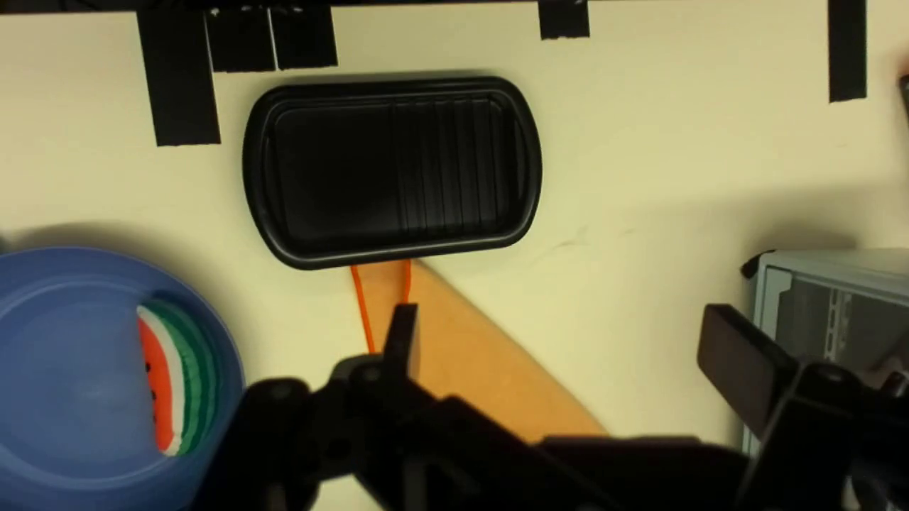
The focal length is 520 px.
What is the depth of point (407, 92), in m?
0.458
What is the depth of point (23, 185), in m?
0.417
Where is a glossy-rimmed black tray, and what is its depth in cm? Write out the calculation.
Location: (393, 169)
Opposite edges: (244, 180), (540, 166)
Size in the image = √((540 − 244)² + (180 − 166)²) = 296 px
True size ≈ 26.1 cm
Distance = focal length × true size ÷ size in the image = 520 × 26.1 ÷ 296 = 45.9 cm
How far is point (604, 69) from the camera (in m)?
0.505
